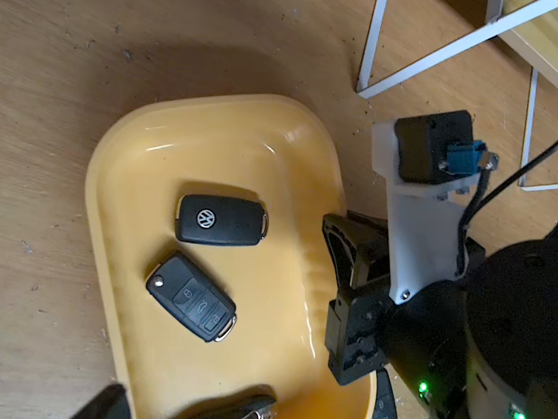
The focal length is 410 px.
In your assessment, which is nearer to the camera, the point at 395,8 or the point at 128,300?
the point at 128,300

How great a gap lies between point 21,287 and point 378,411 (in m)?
0.30

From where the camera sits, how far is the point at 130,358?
0.975 feet

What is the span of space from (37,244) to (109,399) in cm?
22.0

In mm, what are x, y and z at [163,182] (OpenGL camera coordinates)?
(-81, 20, -306)

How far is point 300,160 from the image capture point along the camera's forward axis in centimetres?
32.0

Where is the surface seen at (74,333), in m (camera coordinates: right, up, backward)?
(-0.130, -0.073, -0.292)

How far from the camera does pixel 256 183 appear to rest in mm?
332

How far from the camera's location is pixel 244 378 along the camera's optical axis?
0.33m

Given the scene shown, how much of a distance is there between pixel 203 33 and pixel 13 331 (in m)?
0.23

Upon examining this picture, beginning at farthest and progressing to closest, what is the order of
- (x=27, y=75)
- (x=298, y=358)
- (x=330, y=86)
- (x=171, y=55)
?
(x=330, y=86) → (x=298, y=358) → (x=171, y=55) → (x=27, y=75)

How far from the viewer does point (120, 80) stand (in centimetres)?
30.5

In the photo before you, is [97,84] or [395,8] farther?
[395,8]

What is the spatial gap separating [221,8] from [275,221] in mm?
175

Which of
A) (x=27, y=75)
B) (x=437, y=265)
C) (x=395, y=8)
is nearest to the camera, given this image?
(x=437, y=265)

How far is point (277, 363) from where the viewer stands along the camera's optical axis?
34.1 centimetres

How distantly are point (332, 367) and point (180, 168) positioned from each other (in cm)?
16.9

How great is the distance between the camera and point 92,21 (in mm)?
297

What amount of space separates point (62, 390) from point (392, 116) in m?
0.35

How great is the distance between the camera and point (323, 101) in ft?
1.27

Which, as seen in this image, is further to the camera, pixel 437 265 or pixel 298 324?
pixel 298 324

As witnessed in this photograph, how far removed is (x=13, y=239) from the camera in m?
0.28

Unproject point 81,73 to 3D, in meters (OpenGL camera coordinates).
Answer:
(-0.134, 0.090, -0.294)
